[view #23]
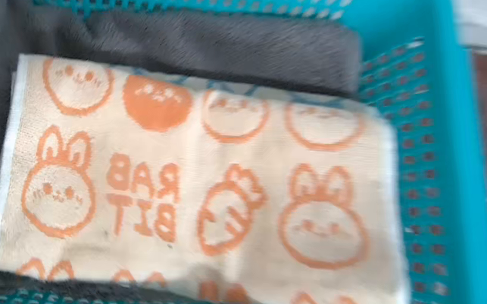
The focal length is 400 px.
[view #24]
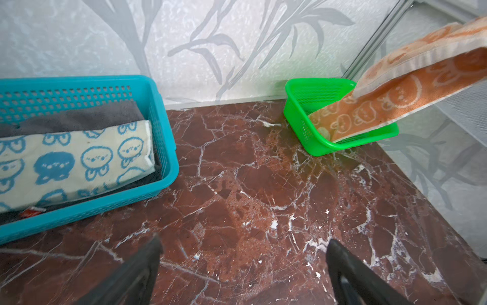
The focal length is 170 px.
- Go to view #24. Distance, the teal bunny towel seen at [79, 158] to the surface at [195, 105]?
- 30.2 cm
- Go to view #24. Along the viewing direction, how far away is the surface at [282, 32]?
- 50.1 cm
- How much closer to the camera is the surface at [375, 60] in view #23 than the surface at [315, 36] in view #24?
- 21.8 cm
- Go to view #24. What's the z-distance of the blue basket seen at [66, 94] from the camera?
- 33.4 cm
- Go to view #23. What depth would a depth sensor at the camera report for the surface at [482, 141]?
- 41.8 cm
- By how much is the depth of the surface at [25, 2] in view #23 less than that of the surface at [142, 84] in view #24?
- 11.1 cm
